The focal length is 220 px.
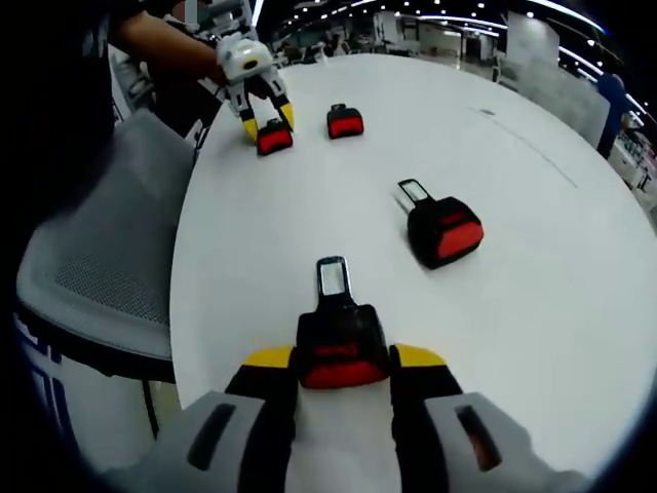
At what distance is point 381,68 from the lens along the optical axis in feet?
2.121

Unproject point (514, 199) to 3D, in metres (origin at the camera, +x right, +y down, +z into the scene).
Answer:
(0.196, -0.058, 0.175)

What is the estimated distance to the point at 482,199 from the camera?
0.180 meters

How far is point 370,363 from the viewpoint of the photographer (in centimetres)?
9.8

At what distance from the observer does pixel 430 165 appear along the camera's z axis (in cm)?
21.7

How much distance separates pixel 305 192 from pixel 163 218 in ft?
0.747

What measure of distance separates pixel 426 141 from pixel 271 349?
29.4 centimetres

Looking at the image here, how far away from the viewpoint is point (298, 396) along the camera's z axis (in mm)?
113

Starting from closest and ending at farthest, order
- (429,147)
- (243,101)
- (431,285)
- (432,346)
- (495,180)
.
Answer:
(432,346) → (431,285) → (495,180) → (429,147) → (243,101)

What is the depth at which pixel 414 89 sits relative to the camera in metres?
0.411

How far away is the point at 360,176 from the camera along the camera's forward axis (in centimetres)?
21.9

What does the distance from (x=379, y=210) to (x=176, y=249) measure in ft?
0.750

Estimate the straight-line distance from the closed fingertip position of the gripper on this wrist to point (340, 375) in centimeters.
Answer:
2.8

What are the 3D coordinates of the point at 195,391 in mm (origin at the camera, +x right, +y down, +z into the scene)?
(-110, 109, 115)

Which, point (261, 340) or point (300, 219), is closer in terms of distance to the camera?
point (261, 340)

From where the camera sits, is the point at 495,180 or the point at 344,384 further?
the point at 495,180

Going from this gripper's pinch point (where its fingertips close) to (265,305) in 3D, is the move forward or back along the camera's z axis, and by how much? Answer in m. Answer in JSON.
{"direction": "forward", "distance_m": 0.026}

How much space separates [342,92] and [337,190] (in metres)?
0.390

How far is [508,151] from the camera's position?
0.228 meters

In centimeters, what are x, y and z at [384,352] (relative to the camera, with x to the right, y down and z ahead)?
(2.5, 5.3, 10.4)

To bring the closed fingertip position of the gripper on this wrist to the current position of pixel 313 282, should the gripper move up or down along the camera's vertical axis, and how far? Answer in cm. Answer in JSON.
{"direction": "up", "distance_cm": 3.9}

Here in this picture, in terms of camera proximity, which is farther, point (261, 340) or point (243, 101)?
point (243, 101)

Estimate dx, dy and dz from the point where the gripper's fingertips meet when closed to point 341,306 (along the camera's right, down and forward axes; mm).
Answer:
(-1, -28, 4)

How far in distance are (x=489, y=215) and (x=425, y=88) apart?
18.73 inches

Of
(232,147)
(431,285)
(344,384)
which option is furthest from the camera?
(232,147)

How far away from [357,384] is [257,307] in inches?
3.65

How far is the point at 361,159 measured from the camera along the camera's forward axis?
0.236 metres
